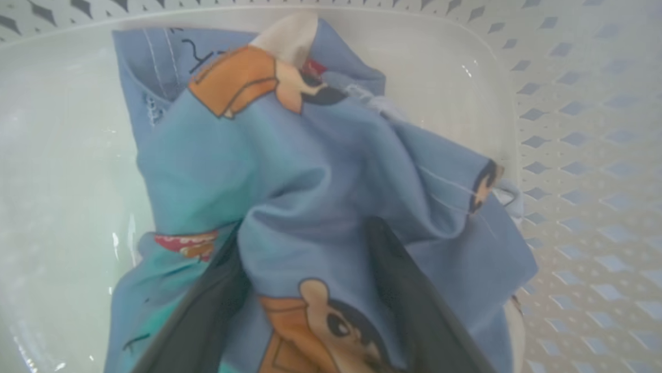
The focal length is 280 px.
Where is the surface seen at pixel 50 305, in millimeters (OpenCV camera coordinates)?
(-115, 50, 106)

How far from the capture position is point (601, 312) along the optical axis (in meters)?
0.161

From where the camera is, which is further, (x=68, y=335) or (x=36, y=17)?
(x=68, y=335)

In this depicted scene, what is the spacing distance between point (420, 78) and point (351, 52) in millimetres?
34

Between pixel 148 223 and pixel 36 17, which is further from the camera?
pixel 148 223

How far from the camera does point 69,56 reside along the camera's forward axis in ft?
0.292

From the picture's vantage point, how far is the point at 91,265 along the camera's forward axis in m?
0.107

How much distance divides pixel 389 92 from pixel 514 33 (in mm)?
50

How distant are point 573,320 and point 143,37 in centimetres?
25.9

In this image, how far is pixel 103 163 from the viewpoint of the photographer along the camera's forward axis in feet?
0.331

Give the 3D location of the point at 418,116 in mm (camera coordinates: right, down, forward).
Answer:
(38, -31, 123)

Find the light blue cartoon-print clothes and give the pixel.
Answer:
(310,166)

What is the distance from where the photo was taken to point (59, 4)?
0.075 meters

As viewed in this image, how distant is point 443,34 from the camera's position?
10.9cm

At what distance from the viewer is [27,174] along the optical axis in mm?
95

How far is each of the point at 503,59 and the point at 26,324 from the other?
22.4 cm

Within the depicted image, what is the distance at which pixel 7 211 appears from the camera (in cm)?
9.6
